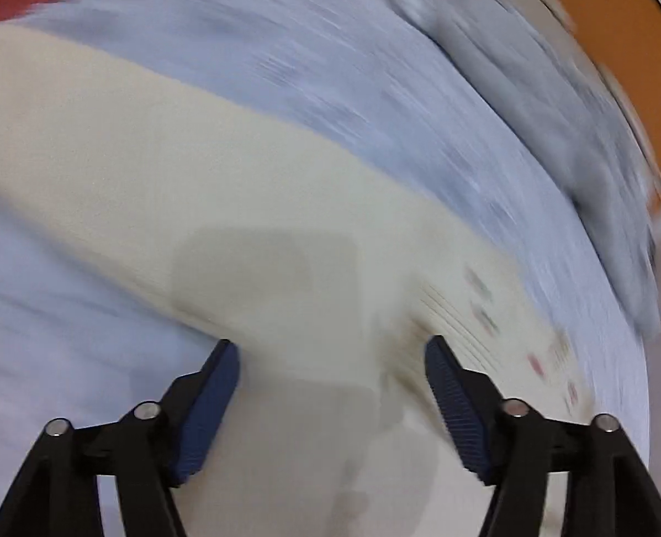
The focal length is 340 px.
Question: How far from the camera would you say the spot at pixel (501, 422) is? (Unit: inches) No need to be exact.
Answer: 3 inches.

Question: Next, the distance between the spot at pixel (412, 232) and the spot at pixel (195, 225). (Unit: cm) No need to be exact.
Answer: 16 centimeters.

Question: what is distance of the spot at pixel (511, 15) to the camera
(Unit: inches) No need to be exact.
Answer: 31 inches.

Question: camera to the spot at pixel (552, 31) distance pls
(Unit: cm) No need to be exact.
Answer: 96 centimeters.

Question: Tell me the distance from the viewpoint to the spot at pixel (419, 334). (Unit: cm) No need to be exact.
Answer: 21 centimeters.

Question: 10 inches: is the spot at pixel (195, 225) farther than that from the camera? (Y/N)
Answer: N.

